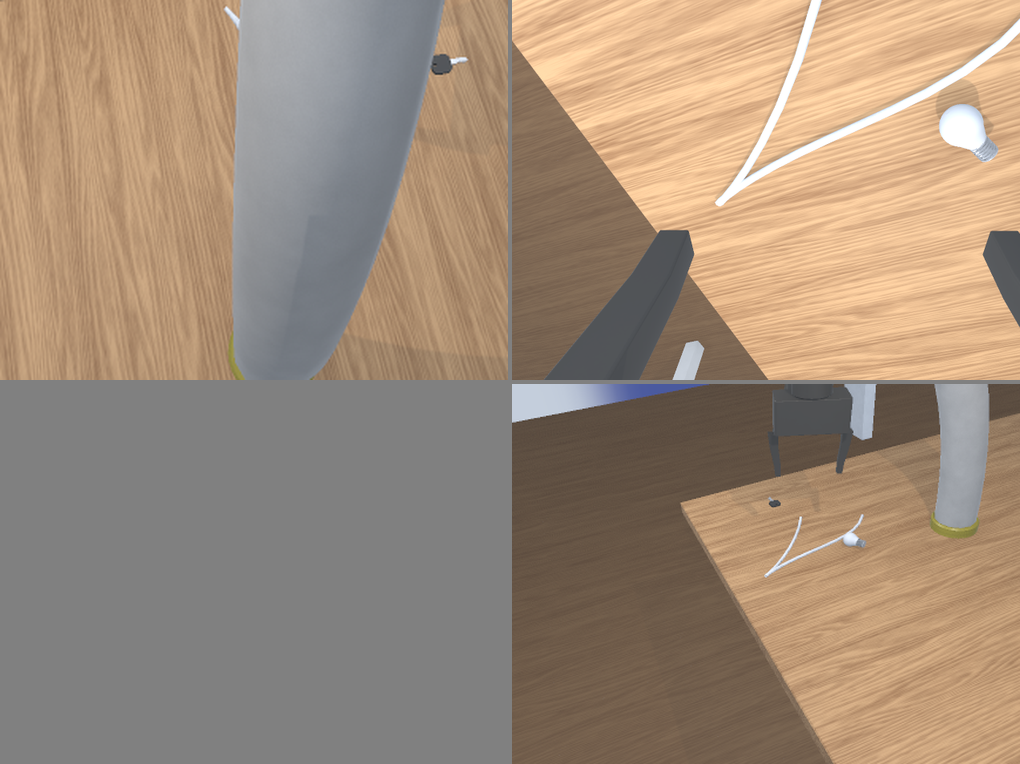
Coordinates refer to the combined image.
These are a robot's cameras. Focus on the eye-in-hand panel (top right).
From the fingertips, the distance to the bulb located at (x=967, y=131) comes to 146 millimeters.
